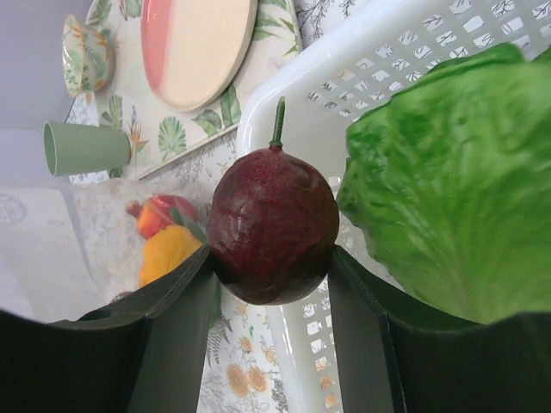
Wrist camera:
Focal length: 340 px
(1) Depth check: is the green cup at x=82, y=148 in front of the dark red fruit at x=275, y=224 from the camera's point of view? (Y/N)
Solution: N.
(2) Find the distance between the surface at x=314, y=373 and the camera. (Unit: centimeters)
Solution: 19.0 cm or so.
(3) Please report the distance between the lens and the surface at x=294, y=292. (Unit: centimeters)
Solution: Approximately 13.0 cm.
